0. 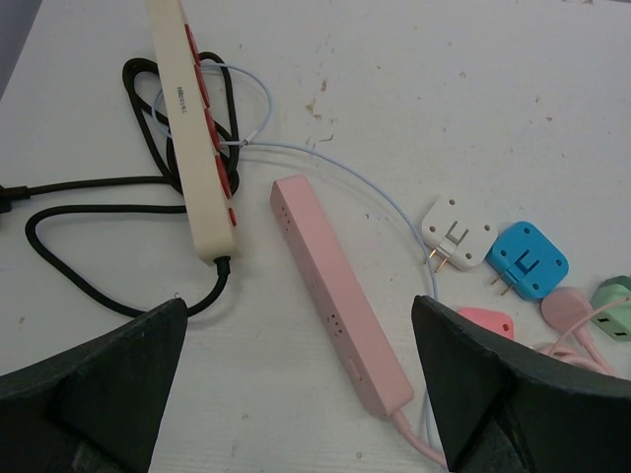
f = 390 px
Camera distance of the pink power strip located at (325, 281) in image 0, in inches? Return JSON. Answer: {"estimate_in": 11.4}
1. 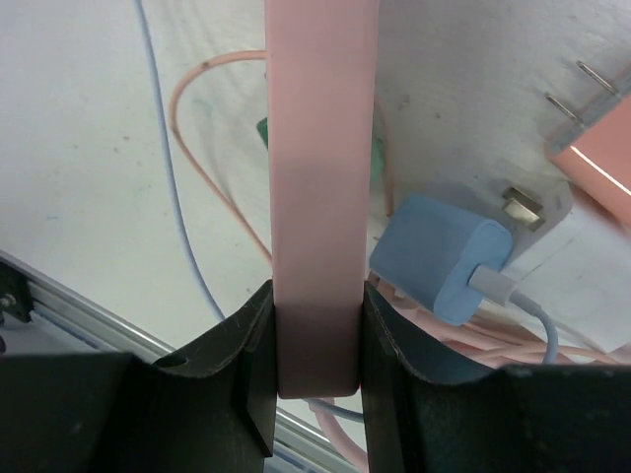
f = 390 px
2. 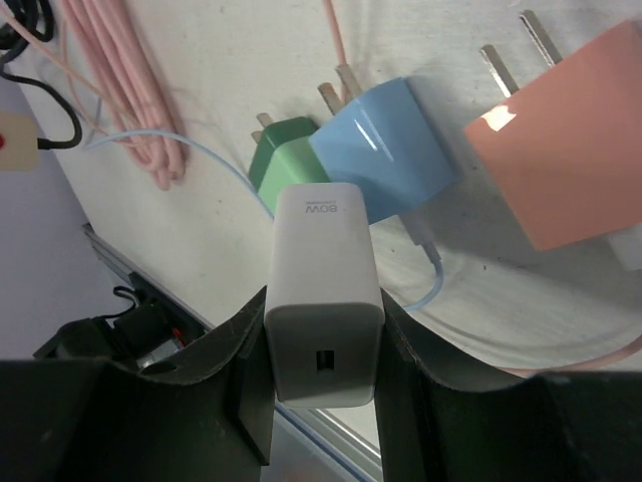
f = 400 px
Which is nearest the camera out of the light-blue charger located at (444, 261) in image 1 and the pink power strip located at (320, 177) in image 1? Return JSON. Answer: {"estimate": "pink power strip"}
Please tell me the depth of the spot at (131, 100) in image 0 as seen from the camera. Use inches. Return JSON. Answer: {"estimate_in": 14.5}
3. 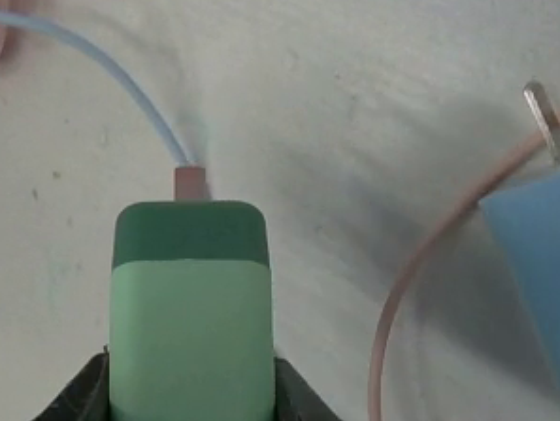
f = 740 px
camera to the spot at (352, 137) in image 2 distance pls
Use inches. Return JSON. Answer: {"estimate_in": 5.3}
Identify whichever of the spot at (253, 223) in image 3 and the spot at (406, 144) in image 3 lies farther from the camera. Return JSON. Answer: {"estimate": "spot at (406, 144) in image 3"}
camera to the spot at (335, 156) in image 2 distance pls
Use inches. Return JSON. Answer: {"estimate_in": 5.7}
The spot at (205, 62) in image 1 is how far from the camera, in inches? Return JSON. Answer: {"estimate_in": 7.5}
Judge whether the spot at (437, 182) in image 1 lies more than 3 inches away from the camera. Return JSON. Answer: {"estimate": true}
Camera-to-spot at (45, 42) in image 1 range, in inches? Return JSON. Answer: {"estimate_in": 8.7}
